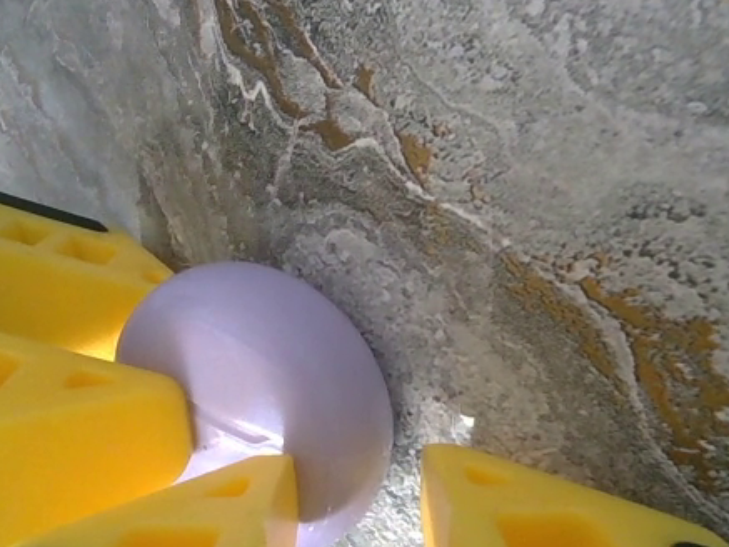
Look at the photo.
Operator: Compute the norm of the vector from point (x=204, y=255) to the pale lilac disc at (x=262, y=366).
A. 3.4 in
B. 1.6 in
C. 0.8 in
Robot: B
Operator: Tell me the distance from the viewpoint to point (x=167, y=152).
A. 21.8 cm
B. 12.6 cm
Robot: B
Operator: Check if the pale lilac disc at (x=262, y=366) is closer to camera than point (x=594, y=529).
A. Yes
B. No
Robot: B
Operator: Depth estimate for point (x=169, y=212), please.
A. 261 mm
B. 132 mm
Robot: B
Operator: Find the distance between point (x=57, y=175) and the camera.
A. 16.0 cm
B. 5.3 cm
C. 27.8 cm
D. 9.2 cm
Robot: A
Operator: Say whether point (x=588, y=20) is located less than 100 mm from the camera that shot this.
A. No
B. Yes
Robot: B
